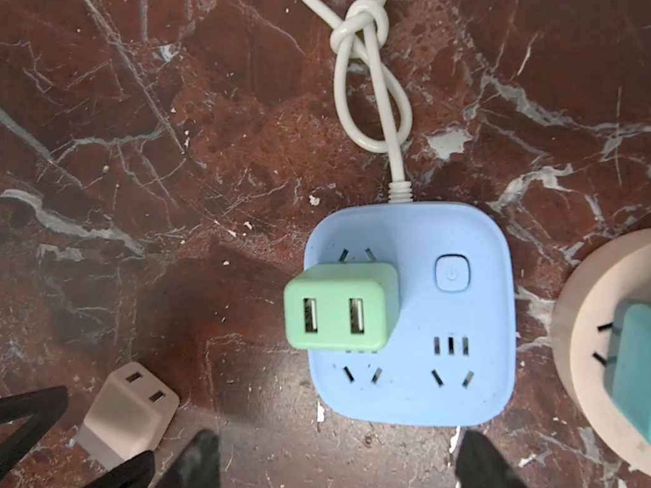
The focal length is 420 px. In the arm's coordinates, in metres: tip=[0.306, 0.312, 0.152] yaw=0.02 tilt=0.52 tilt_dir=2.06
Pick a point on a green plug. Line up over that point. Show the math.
Green plug: at (340, 307)
Going straight down, the gripper lands at: (372, 352)
Offset right in the picture ≈ -0.012 m
Offset up in the picture ≈ 0.015 m
Picture right, in the arm's axes = (cos(yaw), sin(yaw)) = (cos(0.02), sin(0.02)) = (1.000, 0.020)
Picture up, in the arm's axes = (-sin(yaw), cos(yaw)) = (-0.020, 1.000)
Move = offset right × picture right + offset up × picture up = -0.012 × (1.000, 0.020) + 0.015 × (-0.020, 1.000) = (-0.012, 0.015) m
Target = tip + move = (0.306, 0.312) + (-0.012, 0.015) = (0.294, 0.327) m
Length of the move = √((-0.012)² + 0.015²) = 0.019 m
Lined up already (within 0.02 m)? 0.019 < 0.02, so yes
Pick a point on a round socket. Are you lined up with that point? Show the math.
Round socket: at (588, 298)
Going straight down, the gripper lands at: (372, 352)
Offset right in the picture ≈ 0.087 m
Offset up in the picture ≈ 0.012 m
Picture right, in the arm's axes = (cos(yaw), sin(yaw)) = (cos(0.02), sin(0.02)) = (1.000, 0.020)
Picture up, in the arm's axes = (-sin(yaw), cos(yaw)) = (-0.020, 1.000)
Move = offset right × picture right + offset up × picture up = 0.087 × (1.000, 0.020) + 0.012 × (-0.020, 1.000) = (0.087, 0.014) m
Target = tip + move = (0.306, 0.312) + (0.087, 0.014) = (0.393, 0.326) m
Length of the move = √(0.087² + 0.014²) = 0.088 m
Lined up (within 0.02 m)? 0.088 ≥ 0.02, so no
